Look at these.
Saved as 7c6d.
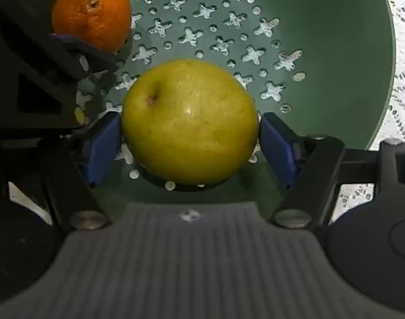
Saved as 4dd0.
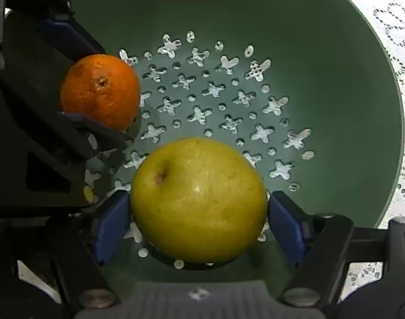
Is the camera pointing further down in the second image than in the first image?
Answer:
no
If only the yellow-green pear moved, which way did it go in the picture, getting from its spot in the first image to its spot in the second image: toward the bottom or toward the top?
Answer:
toward the bottom
